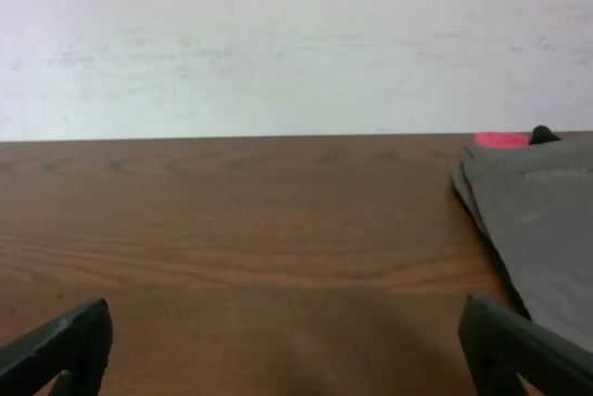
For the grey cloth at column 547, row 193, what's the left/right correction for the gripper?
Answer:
0.264 m to the right
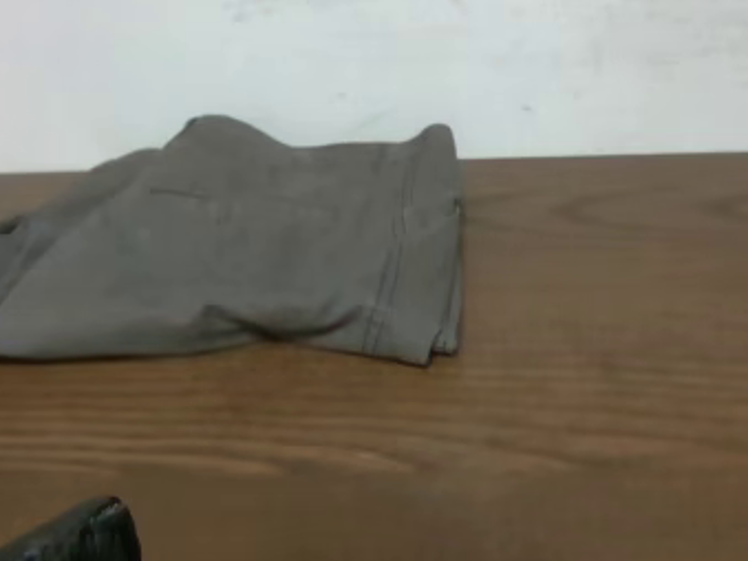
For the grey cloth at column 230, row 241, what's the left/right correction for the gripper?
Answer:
0.149 m to the left
